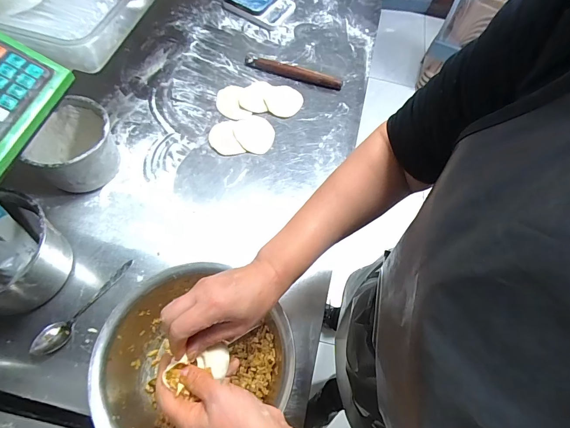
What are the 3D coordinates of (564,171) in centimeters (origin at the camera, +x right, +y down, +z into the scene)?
(14.3, -2.2, 16.9)

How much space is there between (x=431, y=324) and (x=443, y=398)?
44 mm

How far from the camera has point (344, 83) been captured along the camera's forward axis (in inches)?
33.38

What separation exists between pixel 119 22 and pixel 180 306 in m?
0.438

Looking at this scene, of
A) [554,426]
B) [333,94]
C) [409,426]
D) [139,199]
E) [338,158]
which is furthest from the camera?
[333,94]

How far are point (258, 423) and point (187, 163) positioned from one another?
1.782 ft

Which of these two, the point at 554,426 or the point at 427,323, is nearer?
the point at 554,426

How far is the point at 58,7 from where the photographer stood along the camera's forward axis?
467 mm

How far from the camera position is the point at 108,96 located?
772 mm

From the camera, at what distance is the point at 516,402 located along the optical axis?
17.4 centimetres

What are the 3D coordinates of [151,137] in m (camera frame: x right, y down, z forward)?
(-0.296, -0.169, 0.731)

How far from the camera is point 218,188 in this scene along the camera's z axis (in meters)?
0.690

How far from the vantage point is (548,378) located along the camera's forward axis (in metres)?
0.164

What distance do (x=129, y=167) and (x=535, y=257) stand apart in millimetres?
705

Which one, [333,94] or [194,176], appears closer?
[194,176]

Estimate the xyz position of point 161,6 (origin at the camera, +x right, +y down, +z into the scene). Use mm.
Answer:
(-337, -567, 902)

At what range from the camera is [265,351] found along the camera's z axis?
0.509 m

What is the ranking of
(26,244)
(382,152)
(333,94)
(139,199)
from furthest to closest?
1. (333,94)
2. (139,199)
3. (26,244)
4. (382,152)

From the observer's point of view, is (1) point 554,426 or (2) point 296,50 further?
(2) point 296,50

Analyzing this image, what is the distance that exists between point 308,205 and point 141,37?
30.21 inches

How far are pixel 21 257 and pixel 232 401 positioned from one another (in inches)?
17.35

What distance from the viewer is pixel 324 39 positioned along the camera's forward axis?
3.035ft

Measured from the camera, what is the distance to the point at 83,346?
0.529m
